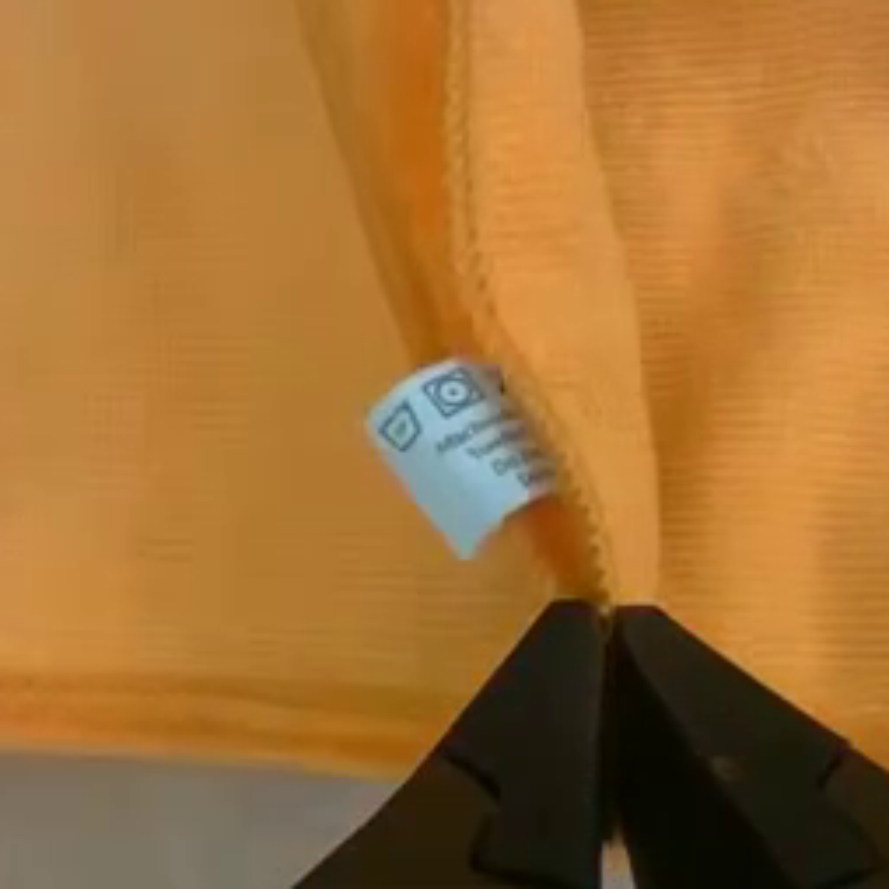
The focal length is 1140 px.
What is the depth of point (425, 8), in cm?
13.6
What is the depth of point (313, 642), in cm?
16.6
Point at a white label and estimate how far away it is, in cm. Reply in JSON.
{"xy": [470, 460], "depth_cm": 12.2}
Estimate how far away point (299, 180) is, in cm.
18.1
